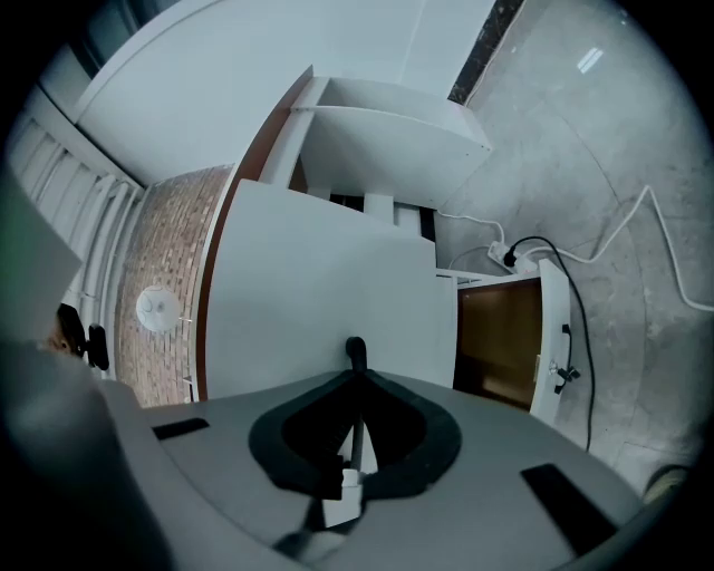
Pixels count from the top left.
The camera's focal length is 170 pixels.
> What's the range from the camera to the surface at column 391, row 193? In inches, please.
30.1
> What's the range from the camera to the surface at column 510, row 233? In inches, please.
16.0
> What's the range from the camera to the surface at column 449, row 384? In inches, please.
11.0
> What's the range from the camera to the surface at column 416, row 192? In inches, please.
28.8
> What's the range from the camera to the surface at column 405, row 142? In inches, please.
18.5
